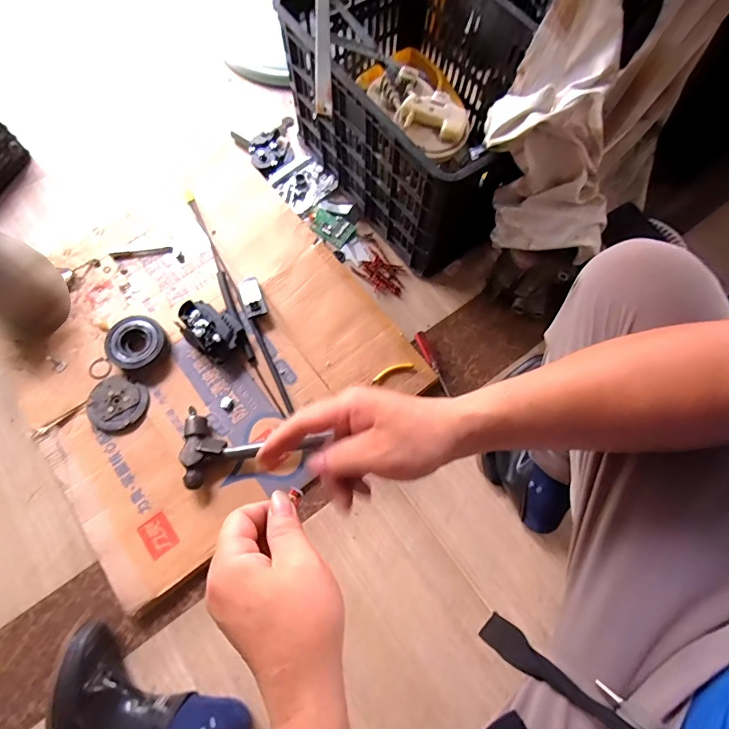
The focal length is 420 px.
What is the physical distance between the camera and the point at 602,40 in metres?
0.660

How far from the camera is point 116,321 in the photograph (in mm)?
836

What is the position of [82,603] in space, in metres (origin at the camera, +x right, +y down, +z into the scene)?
(-0.458, 0.388, 0.687)

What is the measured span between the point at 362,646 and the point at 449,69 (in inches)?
44.40

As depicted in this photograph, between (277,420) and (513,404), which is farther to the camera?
(277,420)

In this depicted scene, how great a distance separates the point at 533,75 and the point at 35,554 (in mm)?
1148

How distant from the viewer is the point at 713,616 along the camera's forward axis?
0.346 m

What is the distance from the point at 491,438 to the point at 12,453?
866 millimetres

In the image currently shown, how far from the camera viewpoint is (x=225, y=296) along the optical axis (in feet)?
2.747

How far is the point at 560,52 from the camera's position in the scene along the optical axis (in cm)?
68.0

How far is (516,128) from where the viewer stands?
1.910 feet

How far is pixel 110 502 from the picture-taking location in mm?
714

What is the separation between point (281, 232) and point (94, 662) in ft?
2.584

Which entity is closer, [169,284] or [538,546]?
[538,546]

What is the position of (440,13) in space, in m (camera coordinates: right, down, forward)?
(0.152, -0.708, 0.852)

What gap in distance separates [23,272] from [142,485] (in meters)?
0.448

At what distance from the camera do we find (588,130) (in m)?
0.626

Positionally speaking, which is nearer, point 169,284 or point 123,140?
point 169,284

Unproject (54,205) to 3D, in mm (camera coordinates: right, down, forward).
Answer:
(-704, -361, 961)

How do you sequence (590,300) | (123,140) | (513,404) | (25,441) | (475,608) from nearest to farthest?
(513,404)
(590,300)
(475,608)
(25,441)
(123,140)

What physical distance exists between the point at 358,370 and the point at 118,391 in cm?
43.9

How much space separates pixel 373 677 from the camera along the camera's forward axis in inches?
25.19

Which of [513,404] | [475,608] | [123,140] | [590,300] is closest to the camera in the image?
[513,404]
